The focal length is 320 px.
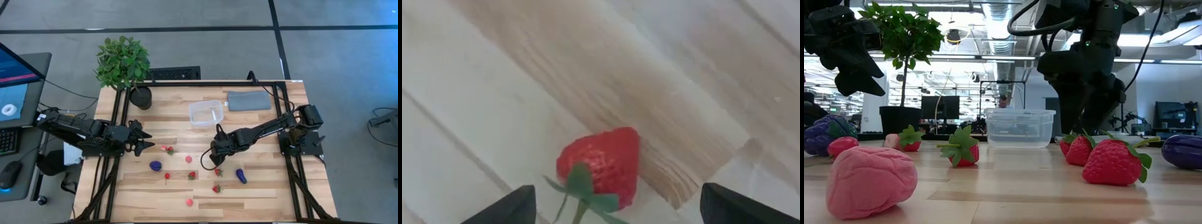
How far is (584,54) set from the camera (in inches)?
5.41

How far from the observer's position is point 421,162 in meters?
0.147

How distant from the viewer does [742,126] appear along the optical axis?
133 mm

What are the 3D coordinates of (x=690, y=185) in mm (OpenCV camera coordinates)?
(38, 31, 136)

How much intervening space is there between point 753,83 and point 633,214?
0.240 ft

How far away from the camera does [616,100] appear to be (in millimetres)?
137

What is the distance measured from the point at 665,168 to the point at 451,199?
0.100 meters

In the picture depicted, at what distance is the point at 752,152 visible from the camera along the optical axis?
0.133 metres

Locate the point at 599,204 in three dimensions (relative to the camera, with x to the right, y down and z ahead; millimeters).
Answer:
(-1, 34, 116)

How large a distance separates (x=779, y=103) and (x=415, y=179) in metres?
0.164

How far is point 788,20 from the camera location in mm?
130

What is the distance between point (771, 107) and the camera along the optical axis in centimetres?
13.2

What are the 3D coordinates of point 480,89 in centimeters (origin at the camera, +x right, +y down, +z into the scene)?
(-5.4, -1.0, 14.2)

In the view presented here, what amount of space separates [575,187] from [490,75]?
0.064 metres

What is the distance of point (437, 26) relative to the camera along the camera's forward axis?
0.469 feet

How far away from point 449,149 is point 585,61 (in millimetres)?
74

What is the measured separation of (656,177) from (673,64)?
0.048 metres

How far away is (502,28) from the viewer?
140mm
